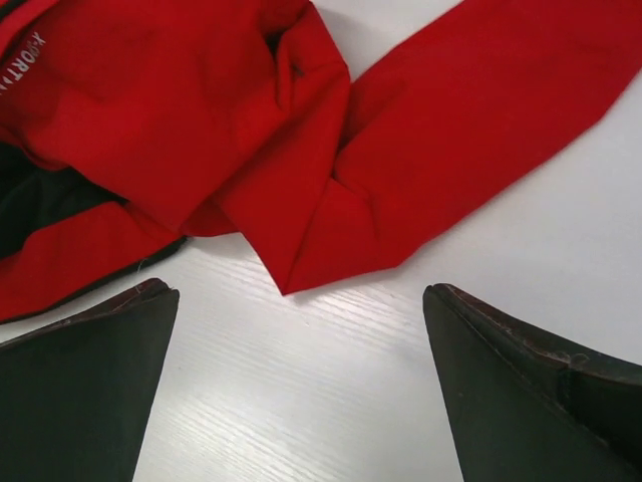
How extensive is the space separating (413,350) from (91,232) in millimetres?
274

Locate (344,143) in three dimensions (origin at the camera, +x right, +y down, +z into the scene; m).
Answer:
(0.018, -0.073, 0.326)

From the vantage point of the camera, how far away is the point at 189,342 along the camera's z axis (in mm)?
334

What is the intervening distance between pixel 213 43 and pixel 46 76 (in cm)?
12.3

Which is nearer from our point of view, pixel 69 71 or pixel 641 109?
pixel 69 71

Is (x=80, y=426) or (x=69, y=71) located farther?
(x=69, y=71)

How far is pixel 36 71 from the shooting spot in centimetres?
28.0

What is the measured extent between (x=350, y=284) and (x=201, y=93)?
17.0 centimetres

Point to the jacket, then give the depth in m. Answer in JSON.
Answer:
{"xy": [300, 283], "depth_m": 0.304}

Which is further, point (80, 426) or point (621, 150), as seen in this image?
point (621, 150)

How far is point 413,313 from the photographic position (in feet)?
1.048

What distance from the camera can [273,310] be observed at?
1.091 feet

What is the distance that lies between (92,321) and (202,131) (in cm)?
18.9

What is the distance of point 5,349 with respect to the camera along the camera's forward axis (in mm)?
81

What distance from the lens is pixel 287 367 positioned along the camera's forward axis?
0.321 meters

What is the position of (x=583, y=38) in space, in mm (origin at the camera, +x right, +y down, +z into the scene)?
(201, -155, 335)

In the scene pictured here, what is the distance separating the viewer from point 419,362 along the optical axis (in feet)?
1.020

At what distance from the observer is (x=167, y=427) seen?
320mm
